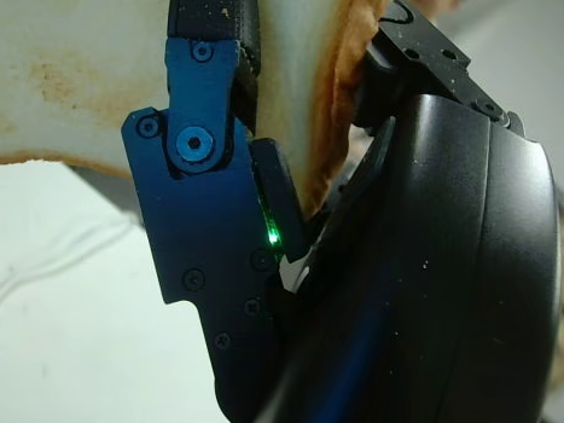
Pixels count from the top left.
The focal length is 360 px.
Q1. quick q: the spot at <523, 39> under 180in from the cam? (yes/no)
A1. Yes

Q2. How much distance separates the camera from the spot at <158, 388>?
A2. I'd estimate 40.0cm.

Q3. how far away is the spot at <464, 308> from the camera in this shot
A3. Roughly 5.3cm from the viewpoint.

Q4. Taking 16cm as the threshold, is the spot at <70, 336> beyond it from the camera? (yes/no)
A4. Yes

